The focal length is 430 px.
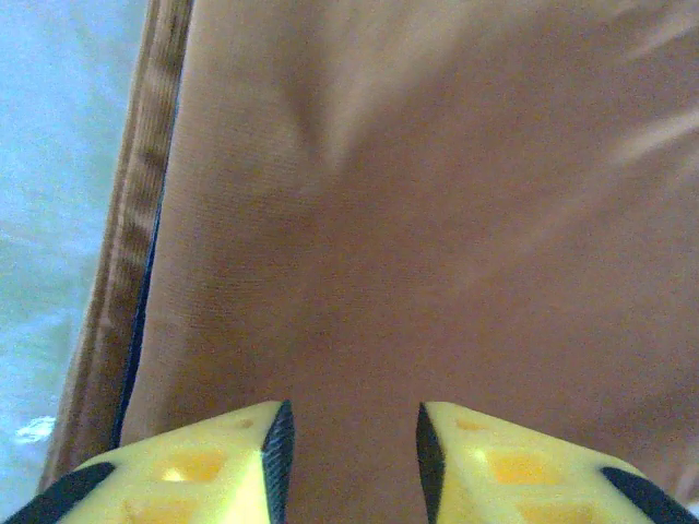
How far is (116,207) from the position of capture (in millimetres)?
112

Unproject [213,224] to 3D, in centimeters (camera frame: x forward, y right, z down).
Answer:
(12.1, -3.8, -1.1)

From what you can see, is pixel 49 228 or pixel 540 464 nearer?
pixel 540 464

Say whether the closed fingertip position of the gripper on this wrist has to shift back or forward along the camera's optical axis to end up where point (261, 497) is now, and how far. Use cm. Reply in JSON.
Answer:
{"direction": "back", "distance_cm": 2.1}

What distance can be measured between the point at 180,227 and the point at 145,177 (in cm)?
1.6

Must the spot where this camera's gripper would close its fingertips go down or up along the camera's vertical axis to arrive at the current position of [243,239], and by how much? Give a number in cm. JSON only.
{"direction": "up", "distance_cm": 3.6}

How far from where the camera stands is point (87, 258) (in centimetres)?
11.1

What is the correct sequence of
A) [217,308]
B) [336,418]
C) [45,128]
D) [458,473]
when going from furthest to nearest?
[336,418], [217,308], [45,128], [458,473]

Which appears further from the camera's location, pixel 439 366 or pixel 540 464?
pixel 439 366

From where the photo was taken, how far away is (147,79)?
11.0 centimetres

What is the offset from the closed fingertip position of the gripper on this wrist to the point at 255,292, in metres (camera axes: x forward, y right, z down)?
(0.035, -0.030, -0.021)

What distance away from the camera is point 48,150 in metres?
0.10

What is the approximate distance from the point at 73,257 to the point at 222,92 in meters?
0.06

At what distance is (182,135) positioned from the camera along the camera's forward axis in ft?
0.38

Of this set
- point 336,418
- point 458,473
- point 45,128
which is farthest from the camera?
point 336,418

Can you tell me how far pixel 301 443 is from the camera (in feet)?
0.49

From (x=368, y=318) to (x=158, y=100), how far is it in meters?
0.09

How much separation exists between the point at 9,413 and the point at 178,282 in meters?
0.05

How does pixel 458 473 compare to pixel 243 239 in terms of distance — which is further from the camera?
pixel 243 239

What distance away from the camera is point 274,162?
12.6cm

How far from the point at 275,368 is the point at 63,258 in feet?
0.22

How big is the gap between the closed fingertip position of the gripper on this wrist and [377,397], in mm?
63

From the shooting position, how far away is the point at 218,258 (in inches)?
4.83

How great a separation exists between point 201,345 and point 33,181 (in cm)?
5.9

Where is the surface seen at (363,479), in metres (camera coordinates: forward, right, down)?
(0.163, 0.005, 0.083)

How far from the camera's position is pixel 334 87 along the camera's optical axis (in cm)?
13.2

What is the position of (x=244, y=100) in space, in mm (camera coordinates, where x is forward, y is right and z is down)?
(120, -30, -45)
